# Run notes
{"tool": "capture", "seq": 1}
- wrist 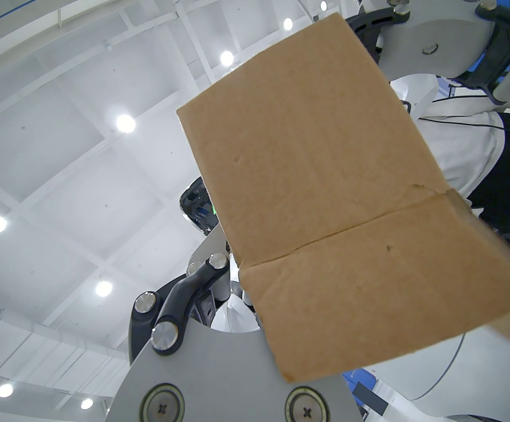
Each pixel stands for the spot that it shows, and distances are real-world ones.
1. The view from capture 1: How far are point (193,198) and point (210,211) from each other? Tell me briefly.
I get 0.065 m.
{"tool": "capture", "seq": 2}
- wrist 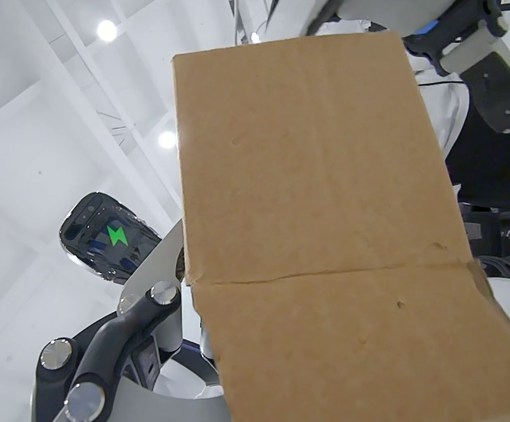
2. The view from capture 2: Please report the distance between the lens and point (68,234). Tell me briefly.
0.496 m.
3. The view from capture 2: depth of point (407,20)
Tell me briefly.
0.164 m from the camera.
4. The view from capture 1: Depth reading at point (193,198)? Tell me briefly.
It's roughly 0.566 m from the lens.
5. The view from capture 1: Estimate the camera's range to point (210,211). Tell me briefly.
The depth is 0.577 m.
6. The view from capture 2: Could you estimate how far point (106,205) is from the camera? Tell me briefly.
Close to 0.541 m.
